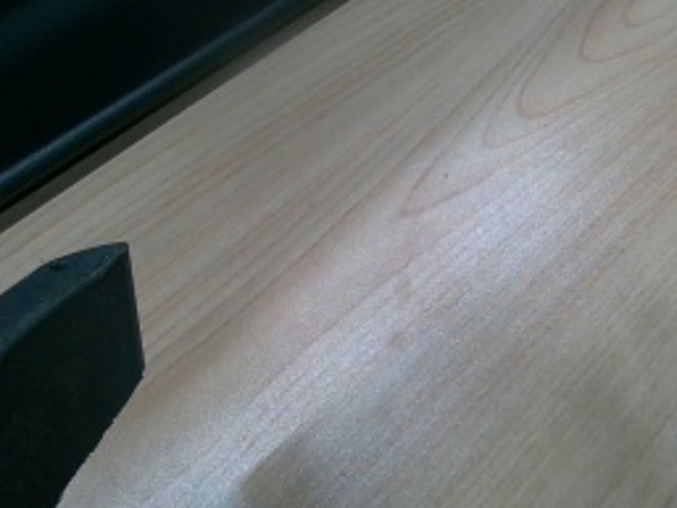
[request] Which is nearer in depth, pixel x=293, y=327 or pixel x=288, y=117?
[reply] Pixel x=293, y=327.
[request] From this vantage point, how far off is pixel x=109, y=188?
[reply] 23.7 centimeters.
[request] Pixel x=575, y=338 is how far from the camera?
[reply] 16.7 centimeters.
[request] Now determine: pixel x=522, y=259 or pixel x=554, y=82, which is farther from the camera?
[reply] Pixel x=554, y=82.
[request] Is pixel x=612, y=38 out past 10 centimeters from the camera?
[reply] Yep.
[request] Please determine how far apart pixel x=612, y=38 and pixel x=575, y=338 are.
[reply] 14.9 centimeters.
